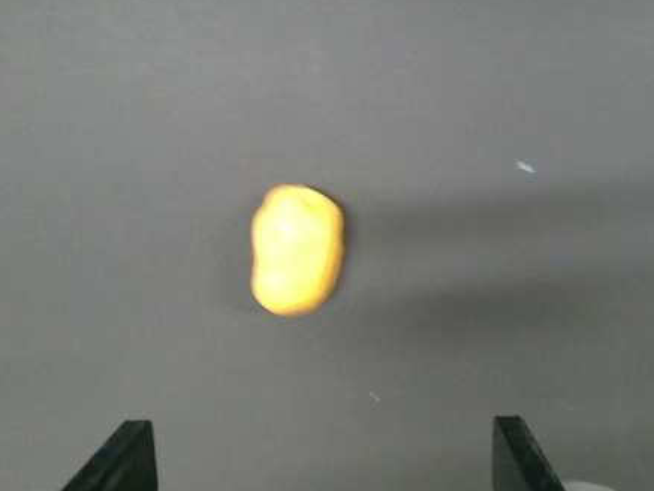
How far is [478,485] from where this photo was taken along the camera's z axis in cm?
49.0

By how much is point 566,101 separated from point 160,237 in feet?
1.05

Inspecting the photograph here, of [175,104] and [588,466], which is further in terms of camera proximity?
[588,466]

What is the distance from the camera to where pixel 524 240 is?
437mm

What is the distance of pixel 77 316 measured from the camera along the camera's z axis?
0.47 m

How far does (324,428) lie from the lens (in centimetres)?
48.6

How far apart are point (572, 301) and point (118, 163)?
0.36 meters

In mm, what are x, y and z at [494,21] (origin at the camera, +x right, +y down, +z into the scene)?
(119, -159, 401)

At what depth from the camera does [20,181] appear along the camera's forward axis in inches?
17.76

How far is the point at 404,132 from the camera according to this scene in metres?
0.42

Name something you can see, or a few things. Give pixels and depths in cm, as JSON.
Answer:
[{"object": "potato", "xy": [298, 249], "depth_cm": 40.2}]

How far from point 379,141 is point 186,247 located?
169mm

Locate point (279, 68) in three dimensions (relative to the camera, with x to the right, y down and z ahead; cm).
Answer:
(-3.4, -12.8, 41.9)

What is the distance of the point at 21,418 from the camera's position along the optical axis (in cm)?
50.0

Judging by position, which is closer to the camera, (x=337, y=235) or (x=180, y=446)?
(x=337, y=235)

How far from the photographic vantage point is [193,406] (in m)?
0.49

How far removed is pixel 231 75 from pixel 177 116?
5.0 centimetres

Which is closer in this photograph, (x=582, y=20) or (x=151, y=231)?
(x=582, y=20)
